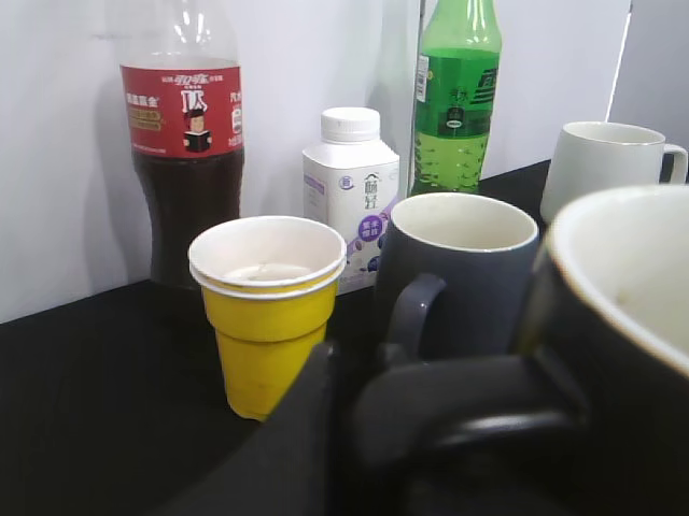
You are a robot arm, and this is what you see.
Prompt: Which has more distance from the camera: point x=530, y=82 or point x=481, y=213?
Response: Point x=530, y=82

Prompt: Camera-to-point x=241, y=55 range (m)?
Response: Approx. 0.377 m

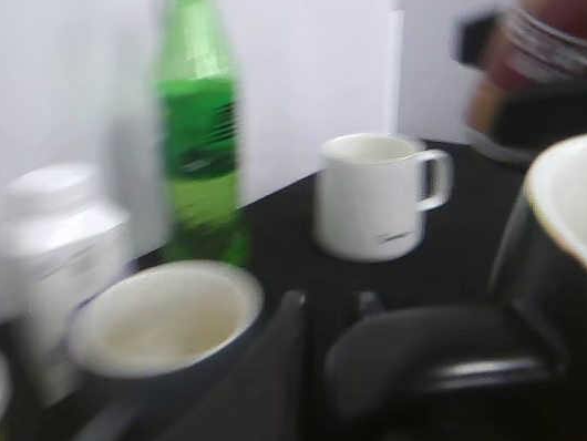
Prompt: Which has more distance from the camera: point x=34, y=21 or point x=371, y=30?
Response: Point x=371, y=30

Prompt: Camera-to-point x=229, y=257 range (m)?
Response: Approx. 0.420 m

